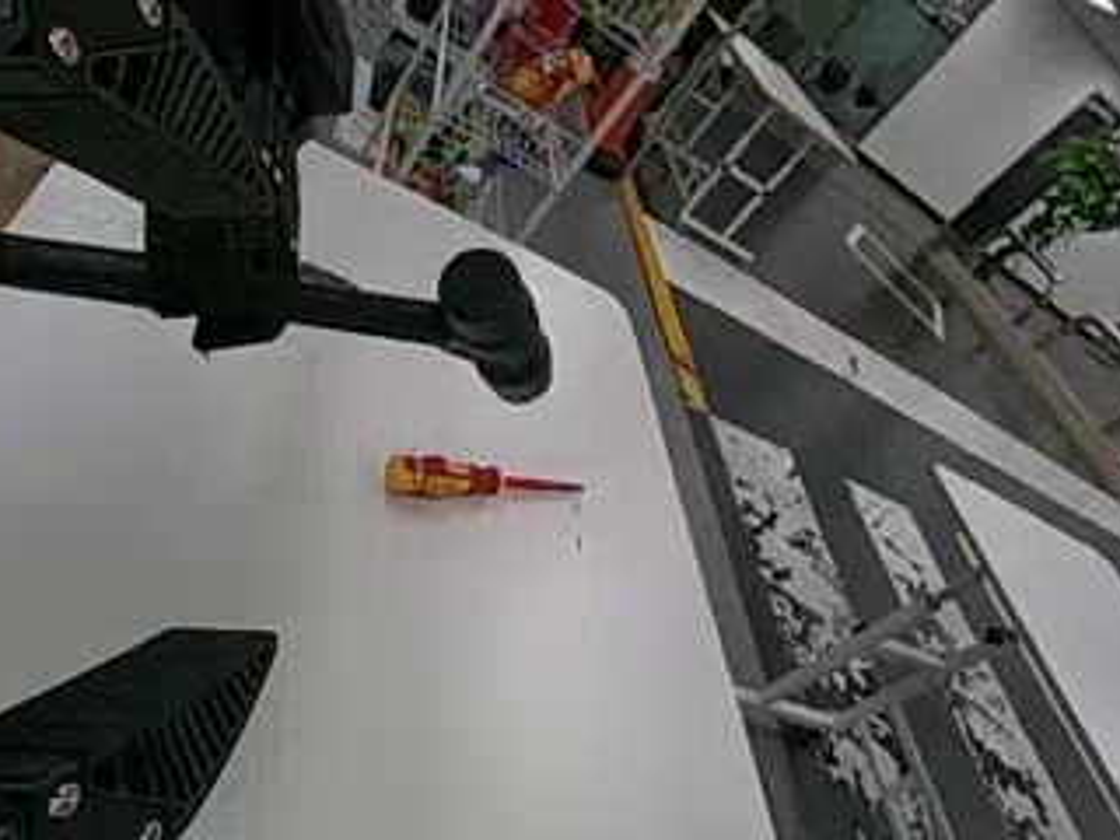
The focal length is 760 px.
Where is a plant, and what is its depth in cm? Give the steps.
Location: (1086, 204)
Opposite edges: (1061, 147), (1084, 232)
Span in pixels = √((1084 − 1061)² + (232 − 147)²) = 88 px
True span ≈ 81.2 cm
Depth = focal length × true span / span in pixels = 760 × 81.2 / 88 = 701.3 cm
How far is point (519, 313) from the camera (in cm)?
21.1
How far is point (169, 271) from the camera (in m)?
0.23
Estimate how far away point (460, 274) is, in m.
0.20
